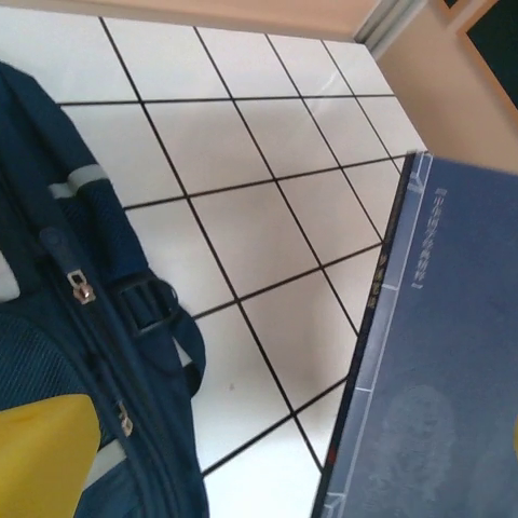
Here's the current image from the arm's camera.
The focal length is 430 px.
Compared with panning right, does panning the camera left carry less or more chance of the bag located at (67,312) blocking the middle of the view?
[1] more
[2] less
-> 1
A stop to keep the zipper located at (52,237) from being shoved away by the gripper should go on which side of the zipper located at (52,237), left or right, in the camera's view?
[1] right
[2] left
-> 2
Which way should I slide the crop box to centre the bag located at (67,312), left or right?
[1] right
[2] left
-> 2
